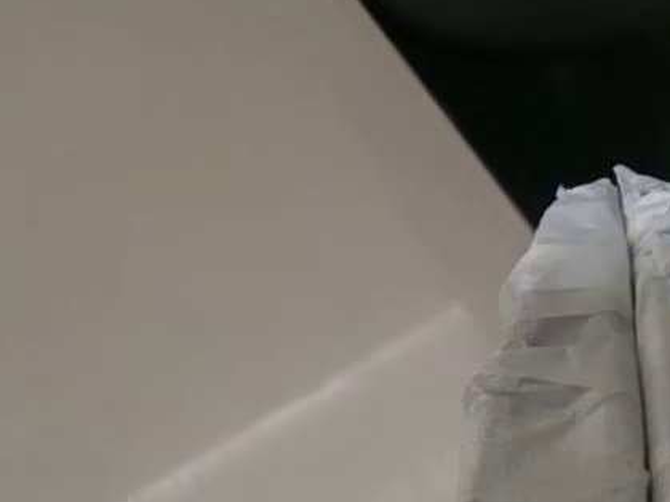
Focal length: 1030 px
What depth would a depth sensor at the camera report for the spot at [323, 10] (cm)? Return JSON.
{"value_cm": 46}
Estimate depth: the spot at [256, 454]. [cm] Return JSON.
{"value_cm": 32}
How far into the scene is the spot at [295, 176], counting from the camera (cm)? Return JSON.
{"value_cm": 40}
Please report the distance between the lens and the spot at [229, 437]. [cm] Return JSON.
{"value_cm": 33}
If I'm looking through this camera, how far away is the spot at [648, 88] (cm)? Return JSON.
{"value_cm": 35}
